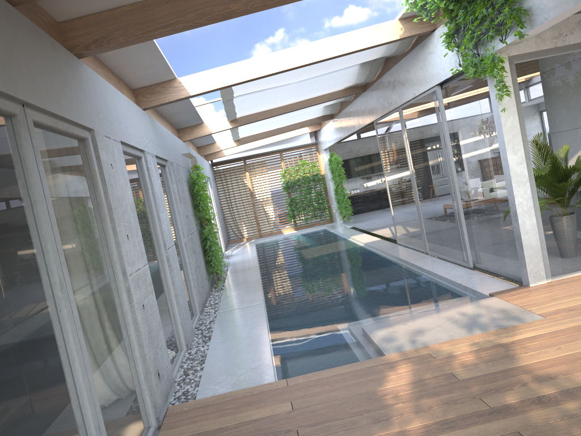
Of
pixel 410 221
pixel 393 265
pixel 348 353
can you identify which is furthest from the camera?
pixel 410 221

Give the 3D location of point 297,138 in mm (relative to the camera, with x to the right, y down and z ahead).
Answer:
(247, -3015, 19027)

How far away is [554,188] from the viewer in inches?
232

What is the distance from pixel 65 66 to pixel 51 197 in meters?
1.14

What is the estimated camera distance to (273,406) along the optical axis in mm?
4074

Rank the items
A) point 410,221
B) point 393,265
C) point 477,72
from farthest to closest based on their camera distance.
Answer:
1. point 410,221
2. point 393,265
3. point 477,72

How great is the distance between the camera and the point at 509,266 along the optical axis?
6462mm

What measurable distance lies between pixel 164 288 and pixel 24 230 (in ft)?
11.0

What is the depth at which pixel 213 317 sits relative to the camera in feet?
25.0

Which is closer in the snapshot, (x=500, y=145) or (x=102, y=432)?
(x=102, y=432)

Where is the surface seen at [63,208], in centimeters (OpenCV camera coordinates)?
(-145, -6, 322)

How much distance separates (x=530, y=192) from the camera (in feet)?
19.1

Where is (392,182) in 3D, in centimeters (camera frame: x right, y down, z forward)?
(213, -74, 1049)

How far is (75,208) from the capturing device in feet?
11.2

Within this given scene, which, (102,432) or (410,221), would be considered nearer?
(102,432)

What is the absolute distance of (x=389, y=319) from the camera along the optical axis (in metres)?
6.02

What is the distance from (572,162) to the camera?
232 inches

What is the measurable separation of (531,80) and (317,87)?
15.3ft

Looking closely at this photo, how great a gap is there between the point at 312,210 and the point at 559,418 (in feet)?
52.8

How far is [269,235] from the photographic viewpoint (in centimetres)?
1917

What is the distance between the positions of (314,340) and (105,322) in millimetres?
2819

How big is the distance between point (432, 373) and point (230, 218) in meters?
15.4
